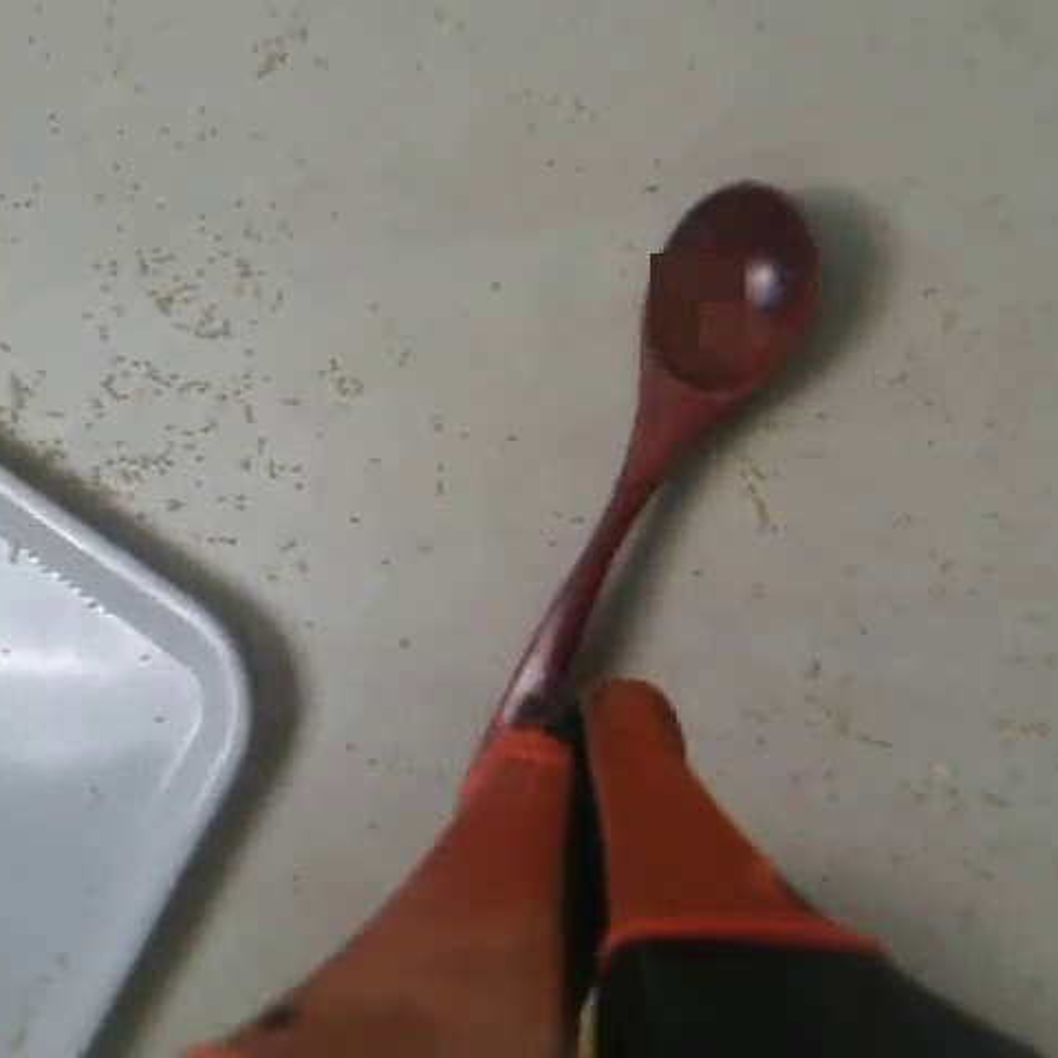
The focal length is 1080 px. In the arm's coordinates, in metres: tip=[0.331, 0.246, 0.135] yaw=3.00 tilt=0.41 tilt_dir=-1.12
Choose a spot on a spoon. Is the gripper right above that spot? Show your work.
Spoon: pixel (735, 281)
Spot straight below the gripper: (709, 615)
Gap right in the image ≈ 0.004 m
Gap up in the image ≈ 0.079 m
Image right, in the arm's axes = (cos(yaw), sin(yaw)) = (cos(3.00), sin(3.00)) = (-0.990, 0.141)
Image up, in the arm's axes = (-sin(yaw), cos(yaw)) = (-0.141, -0.990)
Move = gap right · image right + gap up · image up = 0.004 · (-0.990, 0.141) + 0.079 · (-0.141, -0.990) = (-0.015, -0.078) m
Goal = tip + move = (0.331, 0.246) + (-0.015, -0.078) = (0.316, 0.168) m
Length of the move = √((-0.015)² + (-0.078)²) = 0.079 m
Lined up (within 0.02 m)? 0.079 ≥ 0.02, so no
